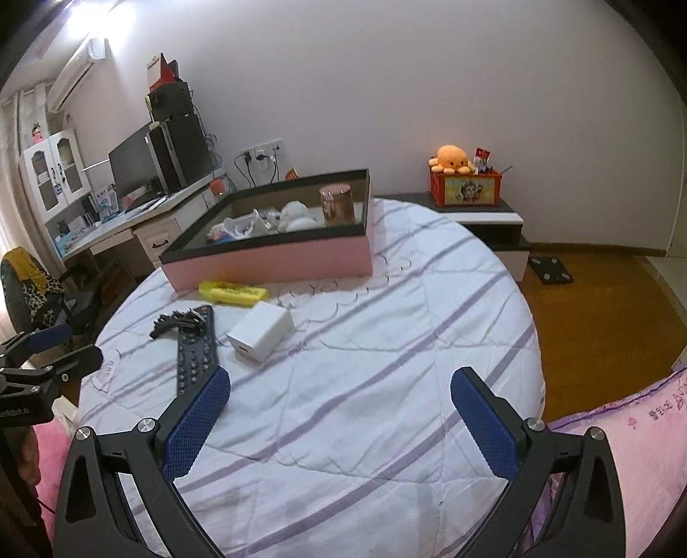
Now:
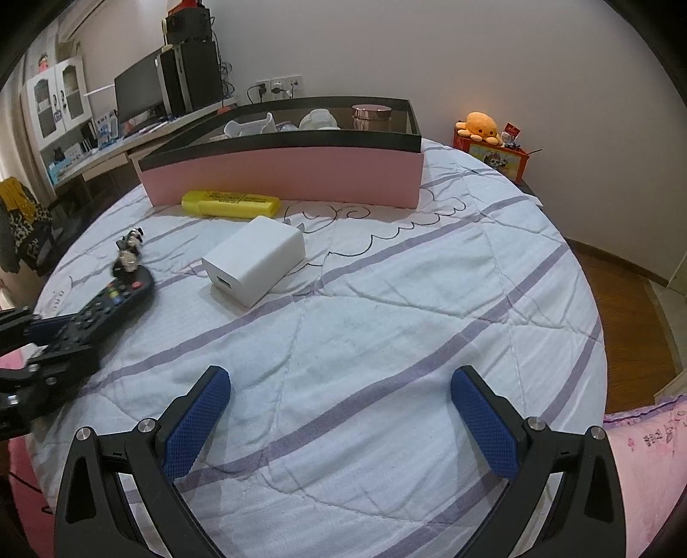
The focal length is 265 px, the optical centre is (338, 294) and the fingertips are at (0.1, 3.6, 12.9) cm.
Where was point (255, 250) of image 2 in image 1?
[261, 326]
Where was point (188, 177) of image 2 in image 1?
[200, 270]
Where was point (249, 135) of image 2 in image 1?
[241, 240]
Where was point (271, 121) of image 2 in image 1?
[257, 216]
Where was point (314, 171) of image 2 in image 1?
[293, 261]
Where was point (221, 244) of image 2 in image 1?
[238, 325]
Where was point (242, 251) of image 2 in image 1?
[253, 328]
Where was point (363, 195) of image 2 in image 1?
[332, 271]
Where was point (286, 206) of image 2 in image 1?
[277, 289]
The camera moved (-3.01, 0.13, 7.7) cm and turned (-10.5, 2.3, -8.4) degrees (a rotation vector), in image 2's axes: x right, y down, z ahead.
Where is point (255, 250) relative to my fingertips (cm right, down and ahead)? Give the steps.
In image 1: (261, 326)
Lens distortion: too large to triangulate
Depth by eye ≈ 13.8 cm
Right of the camera ≈ -4.5 cm
Down from the camera ≈ -2.3 cm
Offset = (right, down, depth) - fingertips = (-4.5, -2.3, 13.8) - (0.1, 3.6, 12.9) = (-4.6, -5.9, 0.9) cm
Between the fingers? no
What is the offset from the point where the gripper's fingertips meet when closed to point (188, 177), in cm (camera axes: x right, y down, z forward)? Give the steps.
In image 1: (200, 270)
Lens distortion: too large to triangulate
Depth by eye ≈ 20.3 cm
Right of the camera ≈ -14.1 cm
Down from the camera ≈ -10.9 cm
Offset = (right, down, depth) - fingertips = (-14.1, -10.9, 20.3) - (0.1, 3.6, 12.9) = (-14.2, -14.5, 7.4) cm
Between the fingers? no
